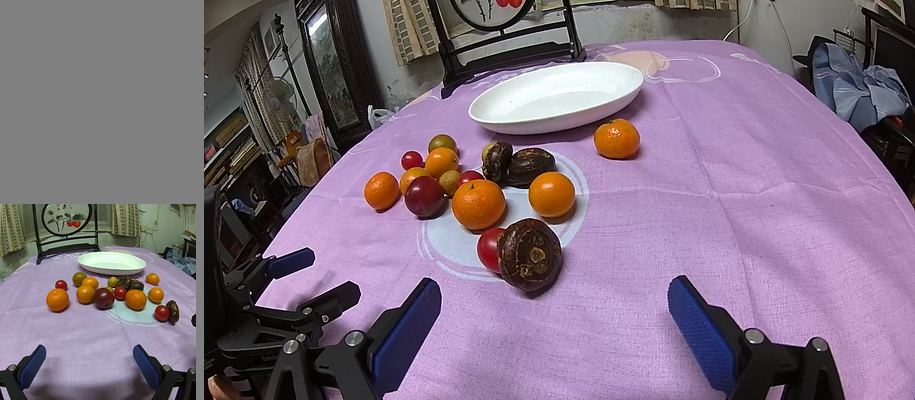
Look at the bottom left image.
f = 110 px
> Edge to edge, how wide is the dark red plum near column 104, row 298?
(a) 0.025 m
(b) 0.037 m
b
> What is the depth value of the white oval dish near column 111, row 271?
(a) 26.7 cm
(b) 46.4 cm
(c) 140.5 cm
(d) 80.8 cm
a
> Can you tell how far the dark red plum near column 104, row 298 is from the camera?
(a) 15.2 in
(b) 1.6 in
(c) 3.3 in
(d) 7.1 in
d
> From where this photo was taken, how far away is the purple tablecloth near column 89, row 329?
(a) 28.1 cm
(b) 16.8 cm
b
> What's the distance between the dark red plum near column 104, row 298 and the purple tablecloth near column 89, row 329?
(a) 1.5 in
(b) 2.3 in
b
